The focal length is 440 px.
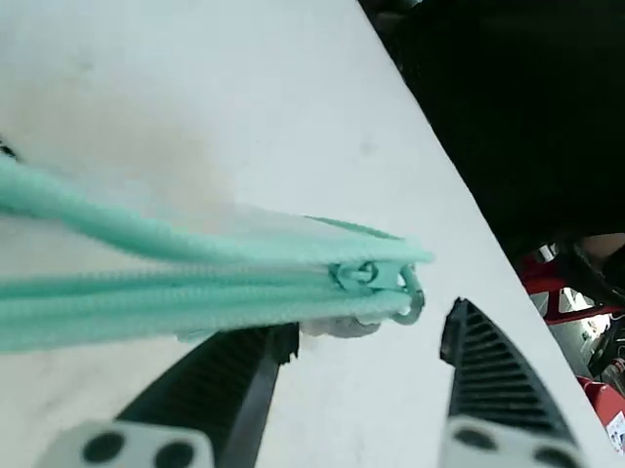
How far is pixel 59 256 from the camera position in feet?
0.798

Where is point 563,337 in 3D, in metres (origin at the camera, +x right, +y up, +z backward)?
(0.922, -0.394, -1.682)

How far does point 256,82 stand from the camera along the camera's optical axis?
36.2 centimetres

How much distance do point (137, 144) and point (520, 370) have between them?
26.2 cm

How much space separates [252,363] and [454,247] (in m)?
0.367

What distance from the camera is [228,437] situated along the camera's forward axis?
0.078 metres

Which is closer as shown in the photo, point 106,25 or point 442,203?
point 106,25

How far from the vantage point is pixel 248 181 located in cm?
32.7

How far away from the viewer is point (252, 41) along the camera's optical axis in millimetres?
373

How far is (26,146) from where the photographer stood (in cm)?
25.2

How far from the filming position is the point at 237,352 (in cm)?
10.3

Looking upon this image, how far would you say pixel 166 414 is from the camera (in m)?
0.078

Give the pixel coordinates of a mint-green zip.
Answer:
(195, 292)

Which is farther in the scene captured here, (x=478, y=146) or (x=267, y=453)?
(x=478, y=146)

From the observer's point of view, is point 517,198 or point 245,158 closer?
point 245,158

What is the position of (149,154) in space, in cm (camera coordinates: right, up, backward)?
(-11.3, 5.3, -29.1)

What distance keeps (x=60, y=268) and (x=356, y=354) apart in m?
0.206

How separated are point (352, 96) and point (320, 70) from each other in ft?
0.124
